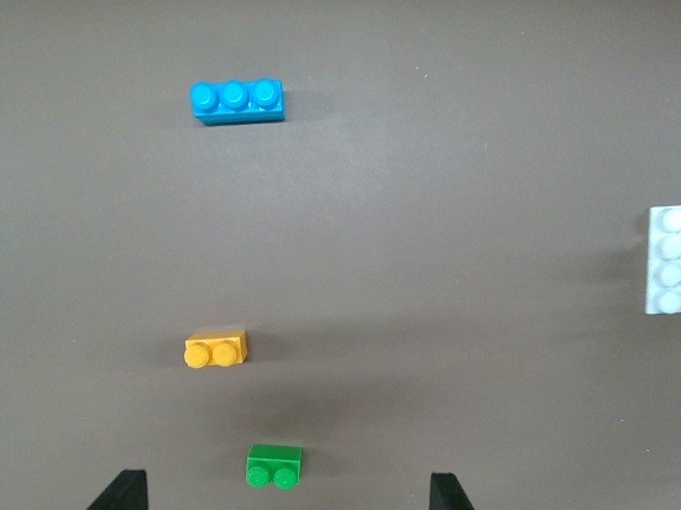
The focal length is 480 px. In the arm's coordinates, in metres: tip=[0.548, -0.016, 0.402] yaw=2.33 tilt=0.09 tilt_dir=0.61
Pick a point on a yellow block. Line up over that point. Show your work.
Yellow block: at (214, 348)
Where the gripper would land: (317, 292)
Gap right in the image: about -0.115 m
Gap up in the image: about -0.055 m
Image right, in the arm's axes = (cos(yaw), sin(yaw)) = (cos(2.33), sin(2.33)) = (-0.688, 0.725)
Image up, in the arm's axes = (-sin(yaw), cos(yaw)) = (-0.725, -0.688)
Move = gap right * image right + gap up * image up = -0.115 * (-0.688, 0.725) + (-0.055) * (-0.725, -0.688) = (0.119, -0.046) m
Target = tip + move = (0.548, -0.016) + (0.119, -0.046) = (0.667, -0.062) m
Length of the move = sqrt(0.119^2 + (-0.046)^2) = 0.128 m
Lined up already (within 0.02 m)? 0.128 >= 0.02, so no
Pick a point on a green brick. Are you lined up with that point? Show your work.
Green brick: at (274, 463)
Where the gripper would land: (317, 292)
Gap right in the image: about -0.054 m
Gap up in the image: about -0.197 m
Image right, in the arm's axes = (cos(yaw), sin(yaw)) = (cos(2.33), sin(2.33)) = (-0.688, 0.725)
Image up, in the arm's axes = (-sin(yaw), cos(yaw)) = (-0.725, -0.688)
Move = gap right * image right + gap up * image up = -0.054 * (-0.688, 0.725) + (-0.197) * (-0.725, -0.688) = (0.180, 0.096) m
Target = tip + move = (0.548, -0.016) + (0.180, 0.096) = (0.728, 0.080) m
Length of the move = sqrt(0.180^2 + 0.096^2) = 0.204 m
Lined up (within 0.02 m)? 0.204 >= 0.02, so no
